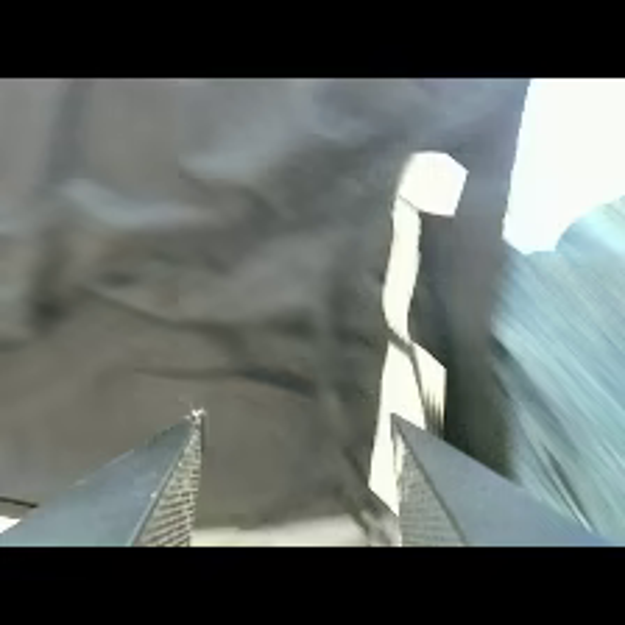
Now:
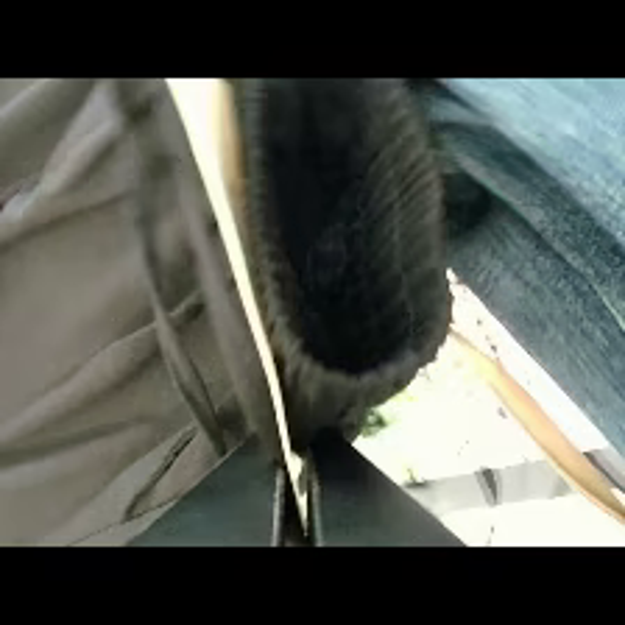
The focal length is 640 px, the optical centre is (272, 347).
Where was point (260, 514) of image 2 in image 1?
on the gripper
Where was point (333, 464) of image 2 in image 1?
on the gripper
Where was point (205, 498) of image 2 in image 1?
on the gripper
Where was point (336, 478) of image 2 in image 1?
on the gripper
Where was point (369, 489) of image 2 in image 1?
on the gripper
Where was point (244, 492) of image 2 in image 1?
on the gripper
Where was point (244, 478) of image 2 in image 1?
on the gripper
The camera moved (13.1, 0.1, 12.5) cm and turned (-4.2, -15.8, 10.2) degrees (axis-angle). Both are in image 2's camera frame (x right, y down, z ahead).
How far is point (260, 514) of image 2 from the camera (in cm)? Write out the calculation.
In image 1: it moves with the camera, so can't triangulate
Estimated depth: about 11.1 cm
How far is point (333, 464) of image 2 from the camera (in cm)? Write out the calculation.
In image 1: it moves with the camera, so can't triangulate
Estimated depth: about 13.2 cm
